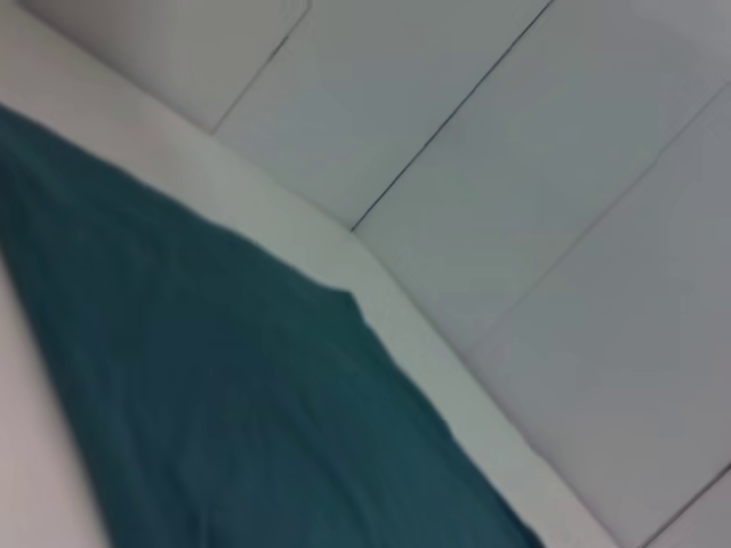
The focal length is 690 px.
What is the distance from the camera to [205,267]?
0.604 meters

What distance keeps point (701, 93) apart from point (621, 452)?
0.558 metres

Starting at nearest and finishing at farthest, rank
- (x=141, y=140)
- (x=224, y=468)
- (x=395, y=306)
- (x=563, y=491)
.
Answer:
1. (x=224, y=468)
2. (x=141, y=140)
3. (x=563, y=491)
4. (x=395, y=306)

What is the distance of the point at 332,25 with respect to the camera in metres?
1.111

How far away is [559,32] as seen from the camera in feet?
4.160

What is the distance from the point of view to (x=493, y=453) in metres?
0.821

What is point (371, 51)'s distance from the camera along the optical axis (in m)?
1.174

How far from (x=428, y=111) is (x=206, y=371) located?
3.189 ft

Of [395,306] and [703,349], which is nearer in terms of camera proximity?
[703,349]

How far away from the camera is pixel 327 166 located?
1277mm

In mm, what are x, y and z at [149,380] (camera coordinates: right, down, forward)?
(-116, 57, 390)

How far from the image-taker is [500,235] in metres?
1.204

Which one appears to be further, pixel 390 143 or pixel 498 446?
pixel 390 143

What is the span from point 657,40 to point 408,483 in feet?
3.042

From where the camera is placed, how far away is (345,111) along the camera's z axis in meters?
1.223

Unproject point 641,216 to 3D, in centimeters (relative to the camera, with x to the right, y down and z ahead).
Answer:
(43.0, -9.6, 106.5)

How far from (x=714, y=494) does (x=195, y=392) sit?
748 millimetres
